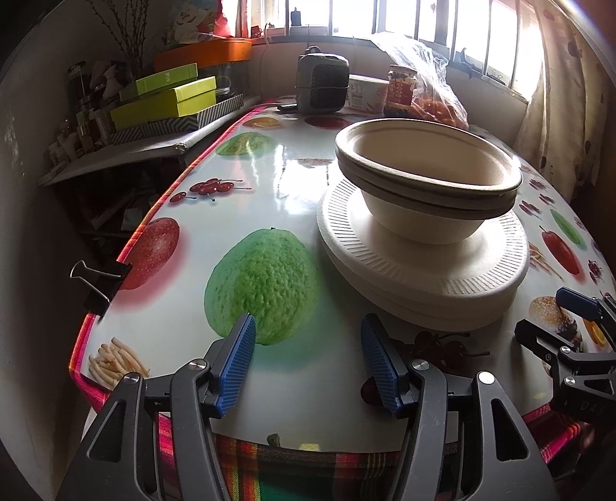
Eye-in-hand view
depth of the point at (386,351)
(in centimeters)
8.4 cm.
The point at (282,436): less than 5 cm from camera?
Nope
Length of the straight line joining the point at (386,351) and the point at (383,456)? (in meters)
roughly 0.057 m
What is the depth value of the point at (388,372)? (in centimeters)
Its depth is about 7.4 cm.
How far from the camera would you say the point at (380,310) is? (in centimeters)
13.3 cm from the camera.
